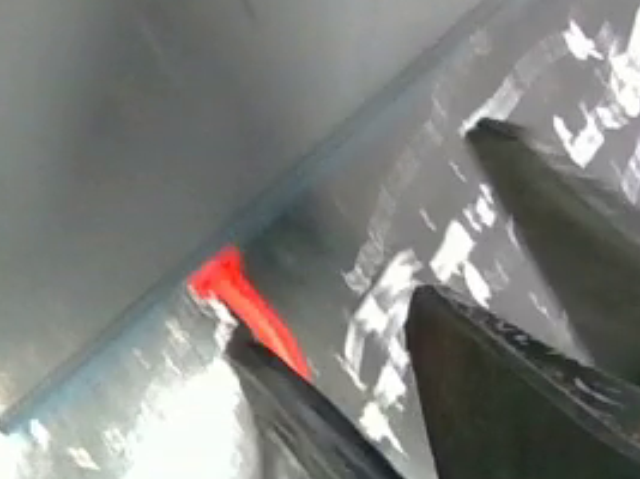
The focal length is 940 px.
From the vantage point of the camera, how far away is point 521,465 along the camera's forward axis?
0.344 feet

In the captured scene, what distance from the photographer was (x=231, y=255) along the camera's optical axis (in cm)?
20.5

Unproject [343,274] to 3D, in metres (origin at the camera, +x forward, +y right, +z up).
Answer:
(0.233, 0.005, -0.008)

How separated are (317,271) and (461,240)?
0.163ft

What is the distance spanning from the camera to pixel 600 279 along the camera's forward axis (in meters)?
0.169

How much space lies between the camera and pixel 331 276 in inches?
9.09

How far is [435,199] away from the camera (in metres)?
0.241

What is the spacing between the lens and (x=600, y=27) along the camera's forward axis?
24.6cm

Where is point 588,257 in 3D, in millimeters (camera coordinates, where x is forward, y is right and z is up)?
(167, 44, -3)

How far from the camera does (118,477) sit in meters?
0.222

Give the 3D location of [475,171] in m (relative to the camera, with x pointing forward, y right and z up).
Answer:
(0.246, 0.038, 0.018)

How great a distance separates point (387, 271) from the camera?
0.802ft

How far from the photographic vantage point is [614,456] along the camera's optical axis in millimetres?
87

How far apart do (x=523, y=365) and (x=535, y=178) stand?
0.058 m
